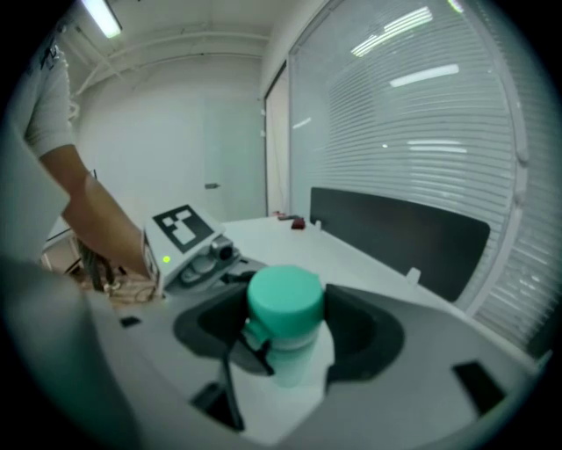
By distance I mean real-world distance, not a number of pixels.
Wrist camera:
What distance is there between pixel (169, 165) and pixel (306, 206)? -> 207 cm
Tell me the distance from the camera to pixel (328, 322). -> 8 cm
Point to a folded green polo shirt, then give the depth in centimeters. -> not in this picture
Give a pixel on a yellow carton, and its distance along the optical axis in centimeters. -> yellow carton not found
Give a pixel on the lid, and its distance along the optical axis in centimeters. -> (283, 300), 8 cm
